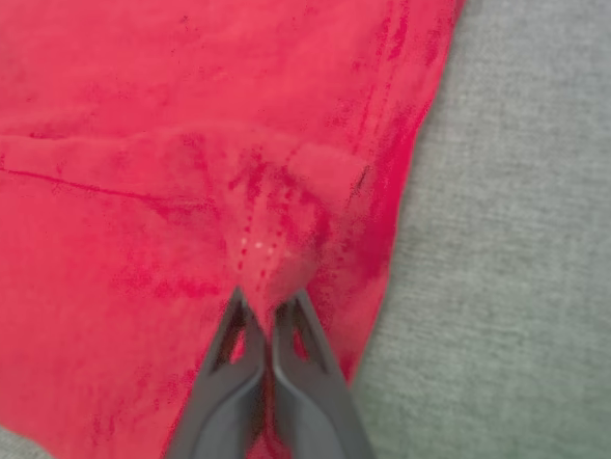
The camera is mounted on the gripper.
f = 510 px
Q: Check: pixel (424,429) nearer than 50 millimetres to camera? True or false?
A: false
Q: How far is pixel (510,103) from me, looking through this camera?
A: 134 millimetres, roughly.
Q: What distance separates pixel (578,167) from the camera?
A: Around 124 millimetres.
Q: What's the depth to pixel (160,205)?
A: About 132 millimetres from the camera.
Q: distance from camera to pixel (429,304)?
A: About 116 millimetres.
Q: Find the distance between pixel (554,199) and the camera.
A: The camera is 121 millimetres from pixel (554,199).
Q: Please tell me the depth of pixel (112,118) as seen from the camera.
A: 153 millimetres, roughly.
